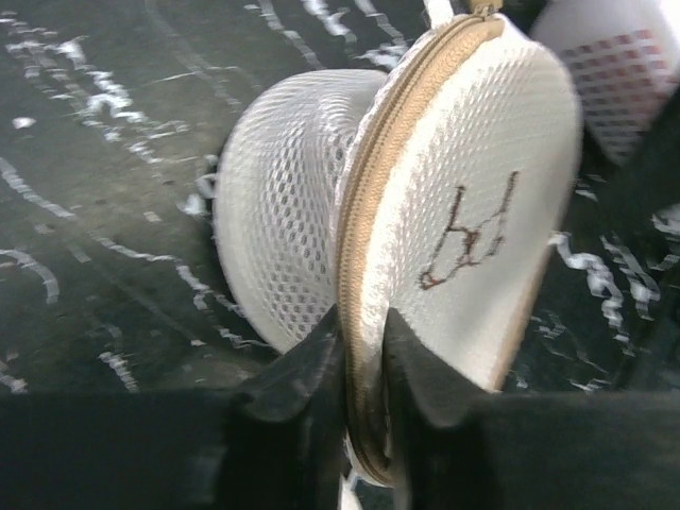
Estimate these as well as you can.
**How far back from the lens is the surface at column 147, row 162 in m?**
0.217 m

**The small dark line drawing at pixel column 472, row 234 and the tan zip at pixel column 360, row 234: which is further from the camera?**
the small dark line drawing

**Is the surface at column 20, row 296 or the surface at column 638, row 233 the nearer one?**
the surface at column 20, row 296

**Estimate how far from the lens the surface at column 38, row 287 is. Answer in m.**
0.199 m

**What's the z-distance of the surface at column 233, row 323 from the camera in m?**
0.234 m

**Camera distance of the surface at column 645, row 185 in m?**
0.155 m

